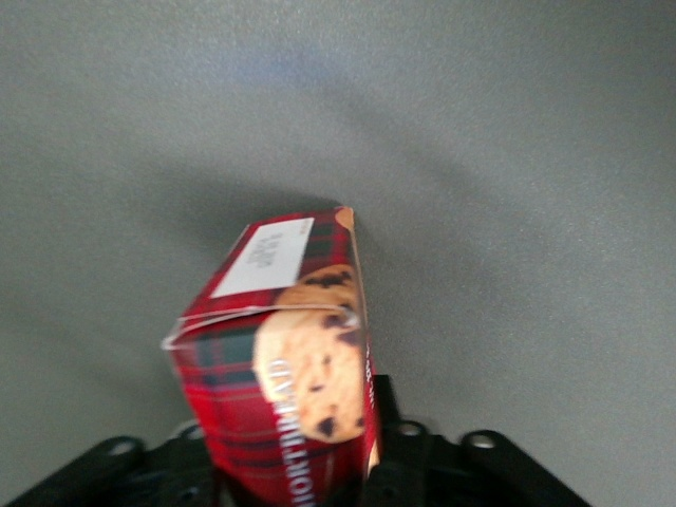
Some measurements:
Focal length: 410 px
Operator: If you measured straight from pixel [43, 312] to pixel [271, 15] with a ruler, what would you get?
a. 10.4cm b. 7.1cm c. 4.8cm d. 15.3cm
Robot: d
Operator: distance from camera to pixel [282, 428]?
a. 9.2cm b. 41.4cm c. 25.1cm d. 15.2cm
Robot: a
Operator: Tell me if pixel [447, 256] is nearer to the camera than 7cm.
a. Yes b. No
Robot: b
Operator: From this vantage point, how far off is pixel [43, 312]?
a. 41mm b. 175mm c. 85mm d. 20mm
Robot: b
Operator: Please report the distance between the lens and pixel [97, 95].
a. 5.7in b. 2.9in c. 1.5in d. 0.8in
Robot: a
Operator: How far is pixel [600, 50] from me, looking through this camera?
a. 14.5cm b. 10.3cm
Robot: a
